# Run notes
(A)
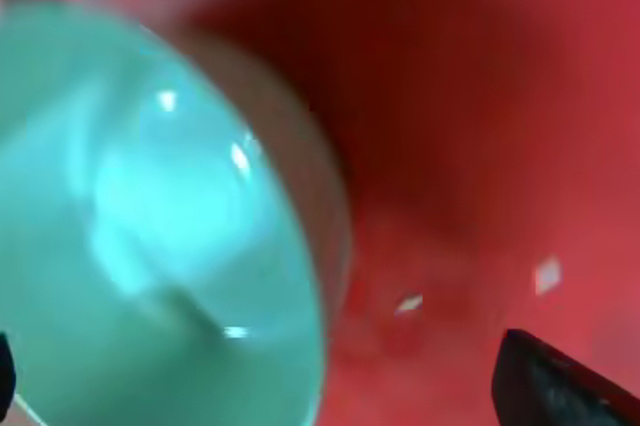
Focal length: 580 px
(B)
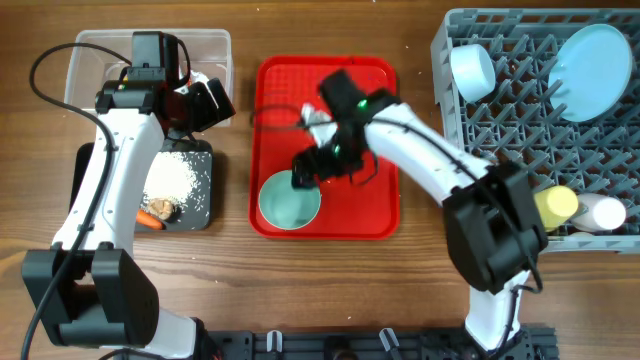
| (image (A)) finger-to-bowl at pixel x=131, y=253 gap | 94 mm |
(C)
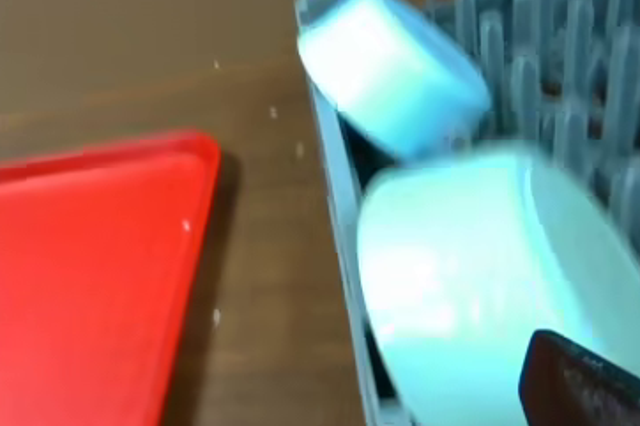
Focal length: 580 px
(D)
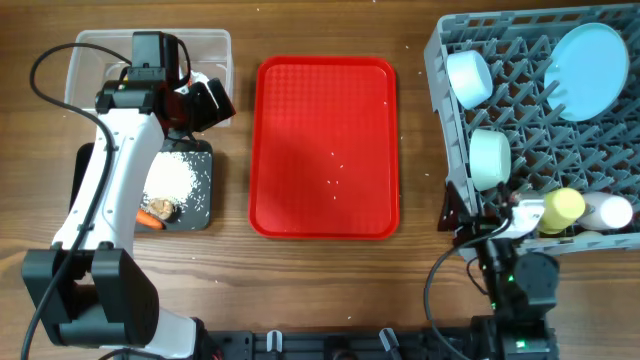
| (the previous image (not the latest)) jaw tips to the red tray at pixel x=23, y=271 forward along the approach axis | 269 mm |
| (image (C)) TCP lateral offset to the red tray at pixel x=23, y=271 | 165 mm left |
